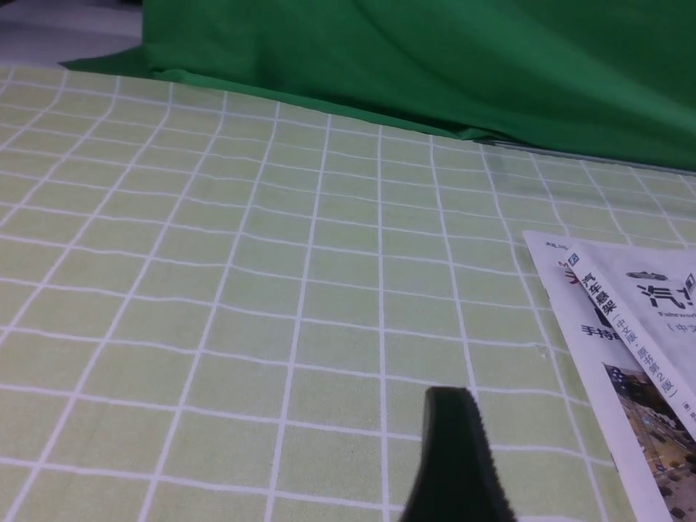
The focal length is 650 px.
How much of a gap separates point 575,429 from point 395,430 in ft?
0.315

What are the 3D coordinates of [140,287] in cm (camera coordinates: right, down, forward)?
(-12.6, 1.6, 39.8)

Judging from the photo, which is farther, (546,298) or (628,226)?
(628,226)

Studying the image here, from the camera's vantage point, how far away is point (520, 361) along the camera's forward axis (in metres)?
0.386

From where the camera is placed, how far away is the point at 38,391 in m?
0.320

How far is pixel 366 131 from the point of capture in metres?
0.648

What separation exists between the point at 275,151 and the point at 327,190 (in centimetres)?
7.6

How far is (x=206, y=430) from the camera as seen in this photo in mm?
315

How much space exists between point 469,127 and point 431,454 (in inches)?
23.86

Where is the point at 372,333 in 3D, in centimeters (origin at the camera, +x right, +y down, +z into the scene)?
(1.5, 4.4, 39.1)

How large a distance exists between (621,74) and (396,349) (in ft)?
1.324

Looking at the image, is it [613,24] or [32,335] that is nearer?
[32,335]

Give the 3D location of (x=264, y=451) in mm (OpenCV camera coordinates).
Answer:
(-39, 90, 309)

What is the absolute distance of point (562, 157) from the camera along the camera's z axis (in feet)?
2.141

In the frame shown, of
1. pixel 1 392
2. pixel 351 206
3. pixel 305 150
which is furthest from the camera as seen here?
pixel 305 150

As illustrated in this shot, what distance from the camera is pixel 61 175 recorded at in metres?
0.494

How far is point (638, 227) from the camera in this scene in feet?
1.800

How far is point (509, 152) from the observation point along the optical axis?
0.651 m

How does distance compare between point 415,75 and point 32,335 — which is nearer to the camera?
point 32,335

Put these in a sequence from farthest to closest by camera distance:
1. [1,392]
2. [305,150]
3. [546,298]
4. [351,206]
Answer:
[305,150] → [351,206] → [546,298] → [1,392]

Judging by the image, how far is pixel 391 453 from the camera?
0.317m

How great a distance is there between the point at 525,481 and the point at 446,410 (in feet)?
0.764

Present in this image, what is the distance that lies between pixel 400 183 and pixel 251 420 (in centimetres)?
29.8
